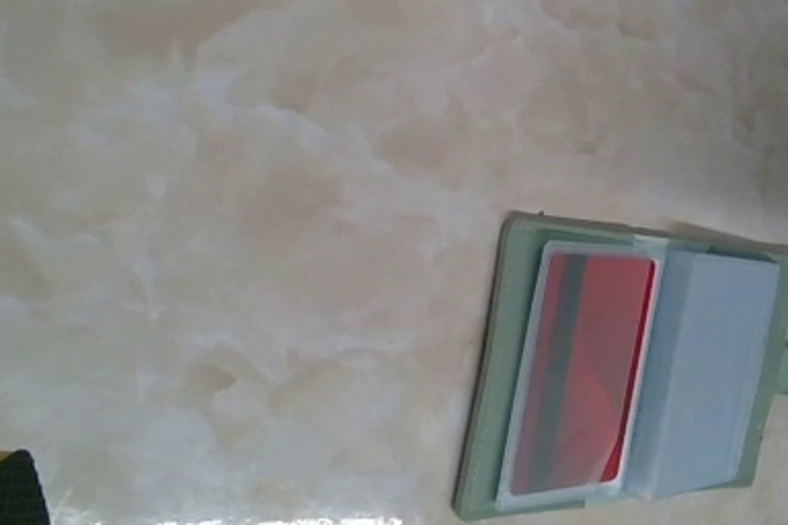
whats the distance gripper tips -> the red credit card near column 598, row 298
Roughly is fine.
0.20 meters

